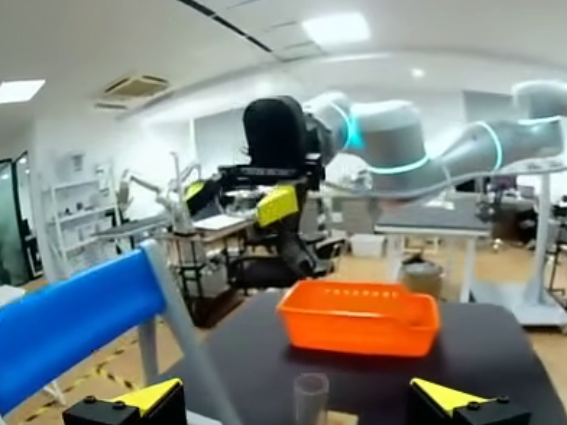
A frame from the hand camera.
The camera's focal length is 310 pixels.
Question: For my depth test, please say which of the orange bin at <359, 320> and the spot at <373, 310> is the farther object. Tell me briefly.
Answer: The spot at <373, 310> is farther.

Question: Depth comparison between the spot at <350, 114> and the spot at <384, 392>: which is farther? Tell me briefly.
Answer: It's the spot at <350, 114>.

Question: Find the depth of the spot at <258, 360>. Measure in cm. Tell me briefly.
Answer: Its depth is about 51.0 centimetres.

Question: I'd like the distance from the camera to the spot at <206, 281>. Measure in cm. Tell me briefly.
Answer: Its depth is about 258.2 centimetres.

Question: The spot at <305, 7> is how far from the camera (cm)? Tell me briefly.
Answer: About 235.1 centimetres.

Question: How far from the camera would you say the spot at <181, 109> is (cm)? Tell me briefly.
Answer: About 526.8 centimetres from the camera.

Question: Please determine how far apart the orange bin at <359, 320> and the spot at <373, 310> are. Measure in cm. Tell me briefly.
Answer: Approximately 14.6 centimetres.

